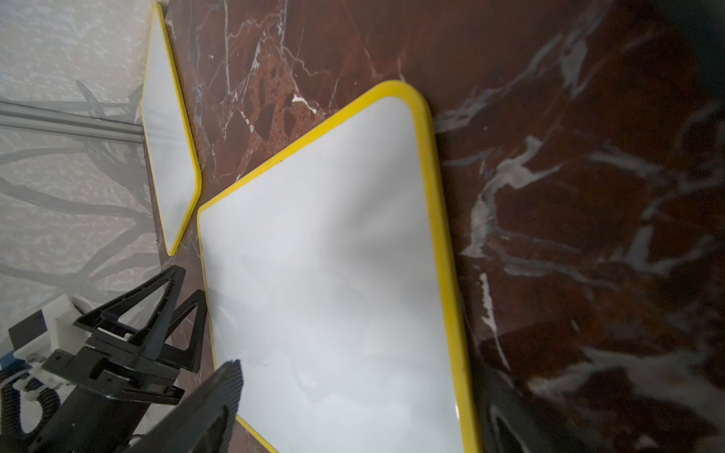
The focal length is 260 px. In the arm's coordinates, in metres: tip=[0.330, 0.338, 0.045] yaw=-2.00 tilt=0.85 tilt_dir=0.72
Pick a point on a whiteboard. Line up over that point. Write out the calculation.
Whiteboard: at (330, 287)
Where the gripper would land: (402, 341)
Gap right in the image ≈ -0.049 m
Gap up in the image ≈ 0.011 m
Image right, in the arm's axes = (cos(yaw), sin(yaw)) = (cos(-2.00), sin(-2.00)) = (-0.416, -0.909)
Image up, in the arm's axes = (-sin(yaw), cos(yaw)) = (0.909, -0.416)
Move = gap right × image right + gap up × image up = -0.049 × (-0.416, -0.909) + 0.011 × (0.909, -0.416) = (0.030, 0.040) m
New position = tip + move = (0.330, 0.338) + (0.030, 0.040) = (0.360, 0.378) m
Distance to move = √(0.030² + 0.040²) = 0.050 m
Lined up before moving (within 0.02 m)? 0.050 ≥ 0.02, so no
